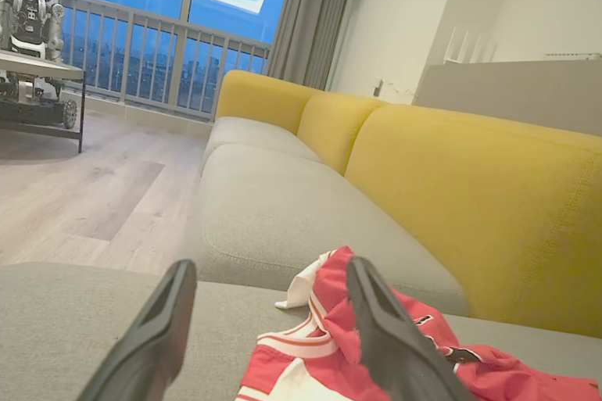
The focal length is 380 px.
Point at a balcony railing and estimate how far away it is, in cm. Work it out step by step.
Location: (155, 59)
Edges: (144, 104), (166, 17)
Span in pixels = √((166 − 144)² + (104 − 17)²) = 90 px
Physical span ≈ 75.6 cm
Depth = focal length × physical span / span in pixels = 380 × 75.6 / 90 = 319.2 cm
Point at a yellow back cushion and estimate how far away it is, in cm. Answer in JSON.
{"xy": [335, 112], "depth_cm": 187.6}
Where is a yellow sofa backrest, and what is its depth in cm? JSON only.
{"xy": [540, 207], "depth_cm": 66.3}
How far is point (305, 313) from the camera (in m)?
0.445
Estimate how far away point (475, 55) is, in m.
1.679
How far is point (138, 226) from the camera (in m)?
1.396
